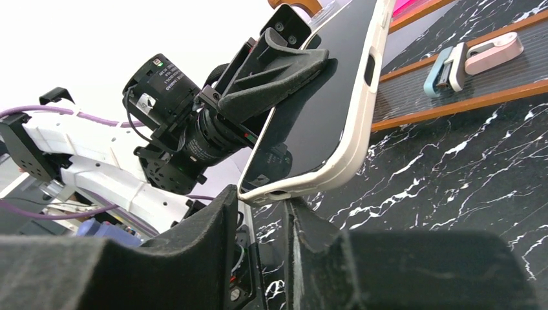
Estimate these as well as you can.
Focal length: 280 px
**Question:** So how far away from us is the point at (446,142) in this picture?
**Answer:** 39.0 cm

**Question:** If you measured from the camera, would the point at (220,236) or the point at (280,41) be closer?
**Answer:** the point at (220,236)

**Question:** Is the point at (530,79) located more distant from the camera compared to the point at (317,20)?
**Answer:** no

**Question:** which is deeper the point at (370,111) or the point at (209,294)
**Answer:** the point at (370,111)

